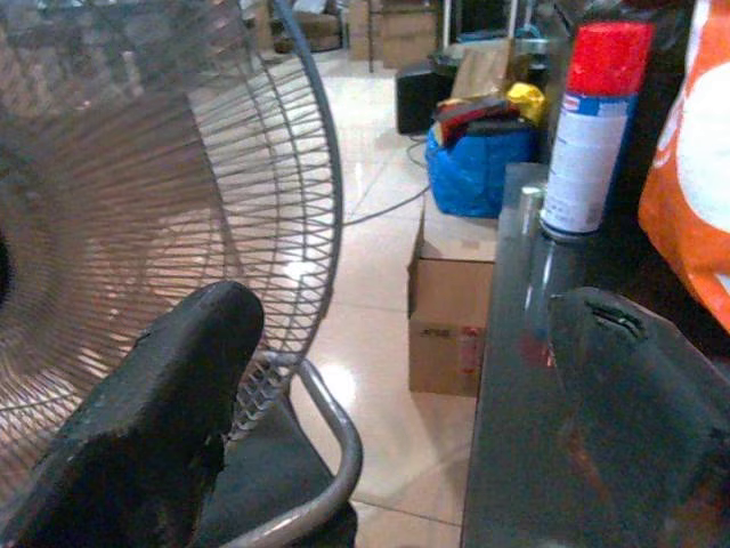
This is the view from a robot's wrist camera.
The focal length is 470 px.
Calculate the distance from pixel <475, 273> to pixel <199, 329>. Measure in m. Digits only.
0.880
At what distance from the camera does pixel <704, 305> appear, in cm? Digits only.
34.4
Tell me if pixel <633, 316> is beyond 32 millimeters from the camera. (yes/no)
Yes.
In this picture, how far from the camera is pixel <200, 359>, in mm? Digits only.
73
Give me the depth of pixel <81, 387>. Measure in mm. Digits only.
293
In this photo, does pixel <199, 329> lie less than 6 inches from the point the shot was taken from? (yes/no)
Yes.
